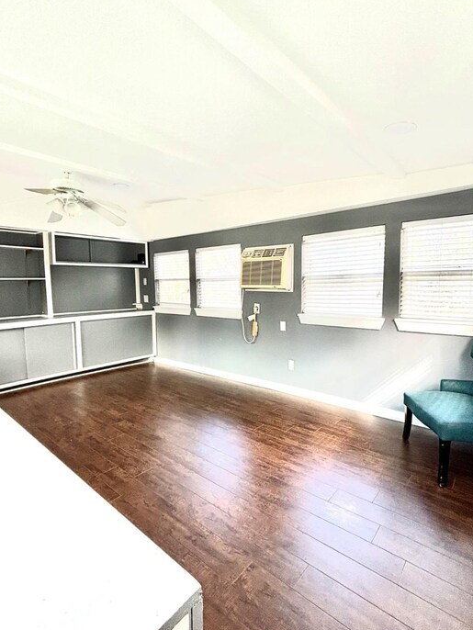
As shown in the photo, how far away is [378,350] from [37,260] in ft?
16.1

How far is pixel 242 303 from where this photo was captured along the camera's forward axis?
4631 mm

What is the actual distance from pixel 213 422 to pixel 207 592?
189 cm

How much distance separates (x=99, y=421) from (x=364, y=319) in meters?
3.04

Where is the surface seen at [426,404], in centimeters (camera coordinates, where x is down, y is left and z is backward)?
(72, -154, -257)

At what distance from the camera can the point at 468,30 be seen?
1360 mm

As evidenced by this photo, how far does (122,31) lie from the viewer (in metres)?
1.50

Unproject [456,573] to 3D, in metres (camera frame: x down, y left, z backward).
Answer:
(1.32, -1.12, -1.63)

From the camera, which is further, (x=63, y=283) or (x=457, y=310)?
(x=63, y=283)

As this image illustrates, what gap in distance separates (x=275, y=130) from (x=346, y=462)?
2.68 m

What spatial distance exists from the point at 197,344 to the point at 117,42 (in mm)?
4193

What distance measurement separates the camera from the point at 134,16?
4.63 feet

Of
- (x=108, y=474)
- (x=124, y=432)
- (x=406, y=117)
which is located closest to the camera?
(x=406, y=117)

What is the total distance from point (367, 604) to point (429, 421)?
1.38 metres

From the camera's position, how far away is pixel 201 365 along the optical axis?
5.33 metres

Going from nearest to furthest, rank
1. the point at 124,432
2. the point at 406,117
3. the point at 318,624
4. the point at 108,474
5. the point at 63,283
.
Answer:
the point at 318,624
the point at 406,117
the point at 108,474
the point at 124,432
the point at 63,283

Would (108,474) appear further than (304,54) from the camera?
Yes

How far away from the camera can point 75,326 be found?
5.10m

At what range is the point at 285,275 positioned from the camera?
4.01 m

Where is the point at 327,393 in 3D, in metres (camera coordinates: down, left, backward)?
(0.94, -1.10, -3.87)

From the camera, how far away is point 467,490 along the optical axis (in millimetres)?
2220

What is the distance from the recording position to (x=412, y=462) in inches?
102

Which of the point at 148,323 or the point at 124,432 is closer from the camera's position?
the point at 124,432
